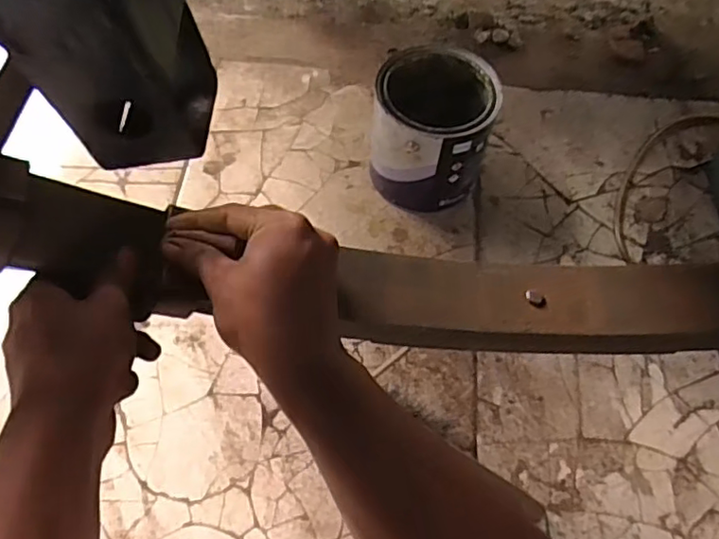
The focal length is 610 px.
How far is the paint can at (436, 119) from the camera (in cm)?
79.2
